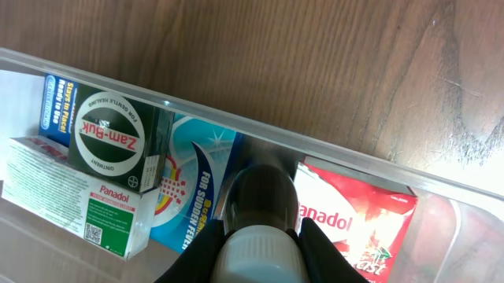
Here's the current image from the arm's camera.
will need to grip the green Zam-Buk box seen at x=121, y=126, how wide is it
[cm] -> Roughly 6.5 cm
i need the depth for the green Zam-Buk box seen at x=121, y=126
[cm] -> Roughly 16.6 cm
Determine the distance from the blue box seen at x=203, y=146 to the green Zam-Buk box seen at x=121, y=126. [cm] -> Roughly 5.4 cm
